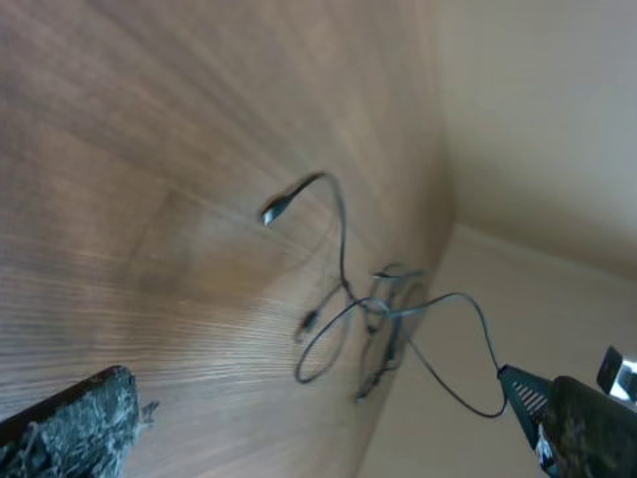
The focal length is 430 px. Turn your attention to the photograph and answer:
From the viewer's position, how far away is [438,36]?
17.90 inches

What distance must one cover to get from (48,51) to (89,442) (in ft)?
0.410

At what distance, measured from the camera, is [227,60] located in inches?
8.40

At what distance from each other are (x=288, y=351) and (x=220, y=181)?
8.23 inches

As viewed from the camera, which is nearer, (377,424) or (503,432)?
(503,432)

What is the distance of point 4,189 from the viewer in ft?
0.482

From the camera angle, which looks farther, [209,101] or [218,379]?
[218,379]

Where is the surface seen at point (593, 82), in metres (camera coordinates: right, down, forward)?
(0.278, -0.158, 0.414)

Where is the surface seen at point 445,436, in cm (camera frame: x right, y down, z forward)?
(29.3, 45.5, 96.9)

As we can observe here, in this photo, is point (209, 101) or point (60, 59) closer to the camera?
point (60, 59)

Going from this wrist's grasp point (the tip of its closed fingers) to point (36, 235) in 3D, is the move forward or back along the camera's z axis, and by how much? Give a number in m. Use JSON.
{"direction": "forward", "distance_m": 0.066}

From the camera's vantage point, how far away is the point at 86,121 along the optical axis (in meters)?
0.163

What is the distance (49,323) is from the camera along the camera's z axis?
0.177 metres

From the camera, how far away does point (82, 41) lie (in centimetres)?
15.3

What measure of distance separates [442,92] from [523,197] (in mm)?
309

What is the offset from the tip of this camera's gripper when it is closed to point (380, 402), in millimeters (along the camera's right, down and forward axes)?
(134, 333, 859)

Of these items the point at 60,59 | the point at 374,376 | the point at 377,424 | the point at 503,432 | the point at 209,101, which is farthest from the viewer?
the point at 377,424

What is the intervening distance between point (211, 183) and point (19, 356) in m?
0.113

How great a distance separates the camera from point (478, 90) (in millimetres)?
515

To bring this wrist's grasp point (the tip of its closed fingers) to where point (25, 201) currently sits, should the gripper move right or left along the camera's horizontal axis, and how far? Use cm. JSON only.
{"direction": "left", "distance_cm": 10.6}

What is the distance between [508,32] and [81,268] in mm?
416

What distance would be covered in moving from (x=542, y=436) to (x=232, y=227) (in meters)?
0.337

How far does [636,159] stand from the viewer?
49.9 centimetres

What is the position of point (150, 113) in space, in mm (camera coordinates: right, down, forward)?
(-70, -53, 186)

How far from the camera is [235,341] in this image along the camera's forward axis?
30.9 cm

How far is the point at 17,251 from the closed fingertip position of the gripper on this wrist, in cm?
13.0

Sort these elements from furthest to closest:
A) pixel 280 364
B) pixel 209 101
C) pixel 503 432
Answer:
pixel 503 432, pixel 280 364, pixel 209 101
